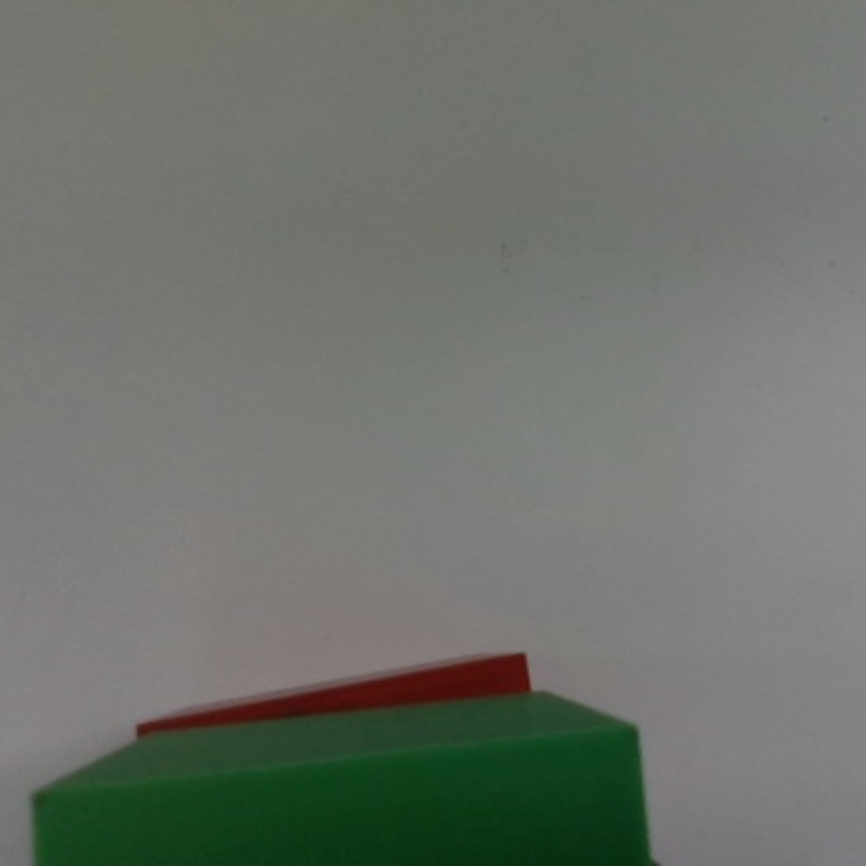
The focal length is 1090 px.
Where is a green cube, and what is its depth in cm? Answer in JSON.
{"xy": [494, 780], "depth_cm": 13.7}
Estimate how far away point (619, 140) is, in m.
0.185
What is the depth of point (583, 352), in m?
0.184
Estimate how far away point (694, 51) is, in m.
0.185
